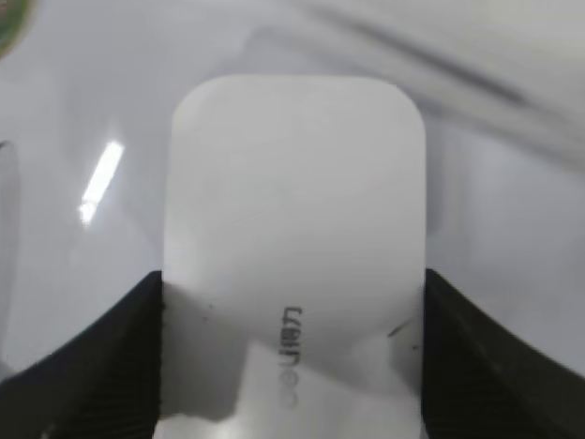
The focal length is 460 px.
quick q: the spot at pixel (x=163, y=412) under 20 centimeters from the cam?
yes
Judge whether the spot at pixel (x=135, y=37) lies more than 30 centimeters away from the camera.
no
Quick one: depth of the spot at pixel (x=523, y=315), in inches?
about 5.4 inches
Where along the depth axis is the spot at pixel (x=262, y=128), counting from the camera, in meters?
about 0.110 meters
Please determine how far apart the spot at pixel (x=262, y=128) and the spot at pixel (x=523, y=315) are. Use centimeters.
about 9.4 centimeters
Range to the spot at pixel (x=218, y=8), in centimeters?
about 14.0 centimeters
